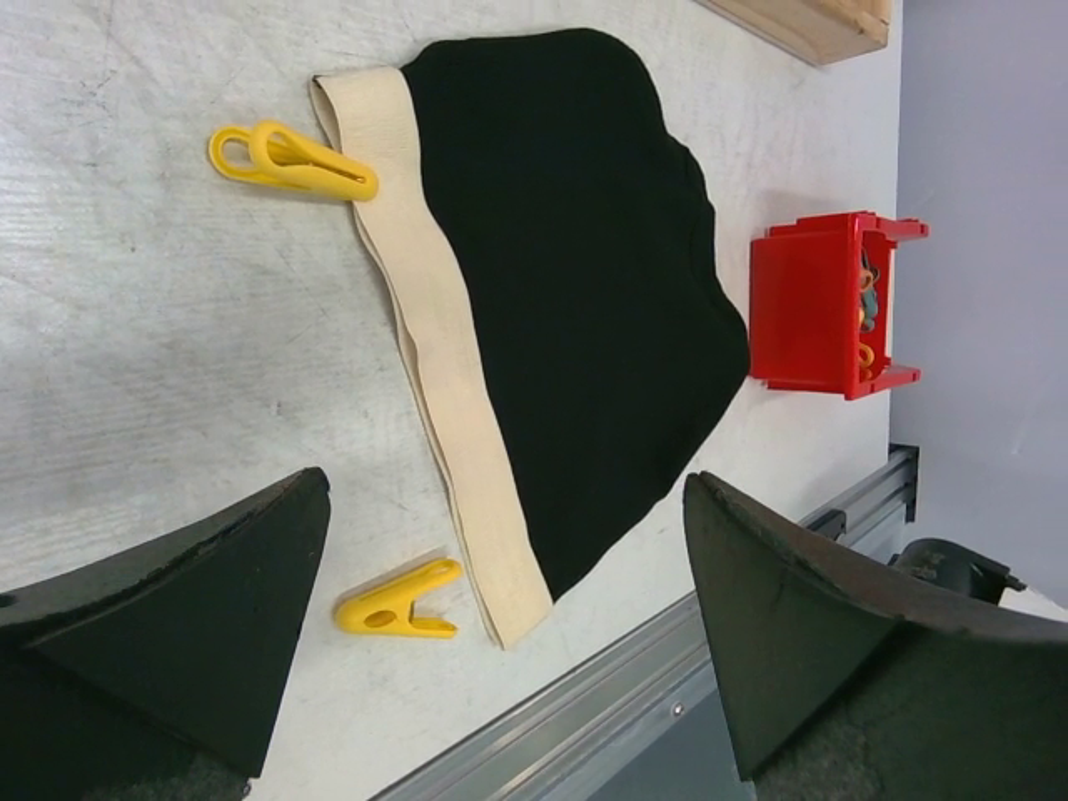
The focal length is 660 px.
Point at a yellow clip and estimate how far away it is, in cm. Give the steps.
Position in the image: (287, 159)
Opposite edges: (209, 141), (374, 173)
Apparent span = sqrt((374 - 209)**2 + (173 - 141)**2) = 168 px
Real span ~ 5.7 cm
Distance from the camera = focal length * real span / apparent span = 660 * 5.7 / 168 = 22.4 cm
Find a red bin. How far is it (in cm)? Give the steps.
Position in the image: (810, 346)
Opposite edges: (831, 393), (841, 213)
Apparent span = sqrt((841 - 831)**2 + (393 - 213)**2) = 180 px
Real span ~ 11.9 cm
Distance from the camera = focal length * real span / apparent span = 660 * 11.9 / 180 = 43.6 cm
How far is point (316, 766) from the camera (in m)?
0.27
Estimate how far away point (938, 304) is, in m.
0.71
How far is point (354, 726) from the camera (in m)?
0.28
